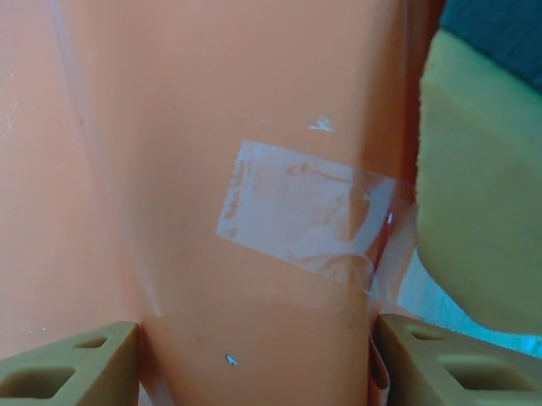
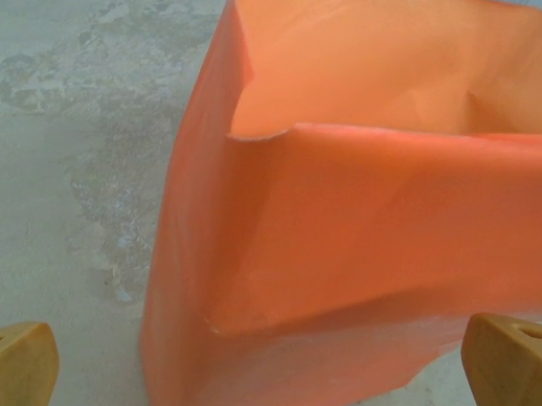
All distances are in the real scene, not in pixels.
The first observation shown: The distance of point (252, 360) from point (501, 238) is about 5 cm.
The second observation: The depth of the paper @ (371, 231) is 9 cm.
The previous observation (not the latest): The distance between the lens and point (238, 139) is 8 cm.
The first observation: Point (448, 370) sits 7 cm from the camera.
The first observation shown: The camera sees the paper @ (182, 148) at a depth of 8 cm.
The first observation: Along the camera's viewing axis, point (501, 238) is 4 cm out.
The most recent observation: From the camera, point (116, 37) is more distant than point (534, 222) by 31 cm.
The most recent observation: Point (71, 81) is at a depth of 35 cm.
